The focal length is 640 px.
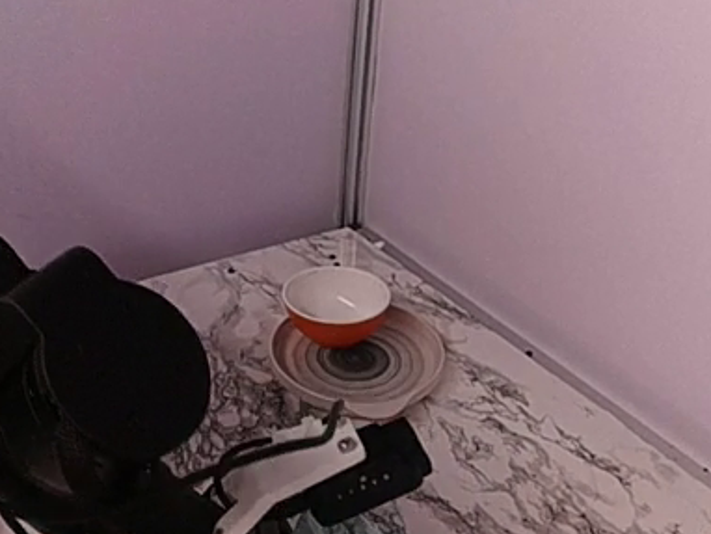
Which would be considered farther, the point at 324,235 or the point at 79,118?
the point at 324,235

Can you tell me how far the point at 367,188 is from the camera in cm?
100.0

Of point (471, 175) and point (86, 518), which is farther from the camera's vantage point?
point (471, 175)

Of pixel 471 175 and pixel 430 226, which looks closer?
pixel 471 175

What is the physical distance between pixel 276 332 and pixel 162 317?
50.1 cm

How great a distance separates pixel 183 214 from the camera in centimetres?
87.7

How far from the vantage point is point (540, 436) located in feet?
2.00

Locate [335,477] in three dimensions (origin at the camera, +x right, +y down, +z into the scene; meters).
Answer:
(-0.008, 0.084, 0.247)

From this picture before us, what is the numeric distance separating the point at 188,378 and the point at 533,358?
1.985 feet

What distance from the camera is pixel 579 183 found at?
2.168 ft

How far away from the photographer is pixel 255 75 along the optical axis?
0.85m

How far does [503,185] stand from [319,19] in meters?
0.36

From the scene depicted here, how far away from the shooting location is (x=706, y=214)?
0.54 meters

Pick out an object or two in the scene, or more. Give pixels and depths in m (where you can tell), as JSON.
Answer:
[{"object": "ringed plate", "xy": [367, 369], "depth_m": 0.675}, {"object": "orange bowl", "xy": [335, 307]}]

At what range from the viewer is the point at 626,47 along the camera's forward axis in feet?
1.87

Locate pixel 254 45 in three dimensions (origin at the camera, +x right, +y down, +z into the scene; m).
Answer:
(-0.139, -0.299, 0.828)

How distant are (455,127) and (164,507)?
66.2 centimetres

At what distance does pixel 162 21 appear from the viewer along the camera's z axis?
737mm
